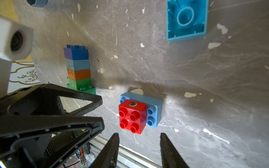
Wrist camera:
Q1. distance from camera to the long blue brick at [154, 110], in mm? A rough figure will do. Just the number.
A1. 121

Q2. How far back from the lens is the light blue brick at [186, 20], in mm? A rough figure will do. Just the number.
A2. 86

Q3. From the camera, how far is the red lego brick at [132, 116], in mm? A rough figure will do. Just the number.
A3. 118

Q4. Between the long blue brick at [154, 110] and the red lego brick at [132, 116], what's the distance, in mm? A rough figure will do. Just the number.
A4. 29

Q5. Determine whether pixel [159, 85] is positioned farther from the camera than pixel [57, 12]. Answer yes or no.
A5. no

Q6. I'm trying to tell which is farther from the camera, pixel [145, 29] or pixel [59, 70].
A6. pixel [59, 70]

